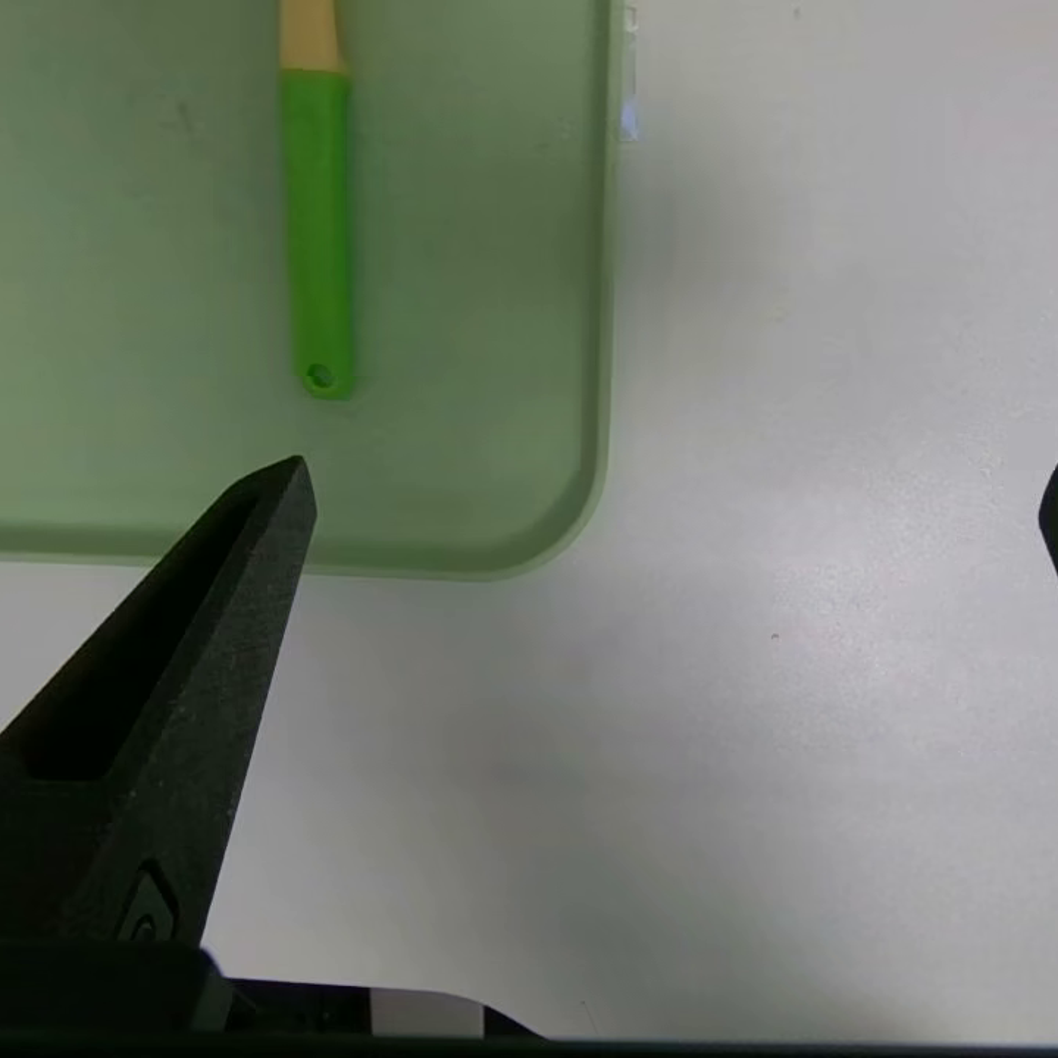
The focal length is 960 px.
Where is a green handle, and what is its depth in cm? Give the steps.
Position in the image: (313, 90)
Edge pixels: (314, 70), (319, 396)
Size in the image = √((319 − 314)² + (396 − 70)²) = 326 px
Real size ≈ 7.6 cm
Depth = focal length × real size ÷ size in the image = 960 × 7.6 ÷ 326 = 22.4 cm
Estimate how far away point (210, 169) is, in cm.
23.9
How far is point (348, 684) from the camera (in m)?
0.274
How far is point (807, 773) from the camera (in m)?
0.274
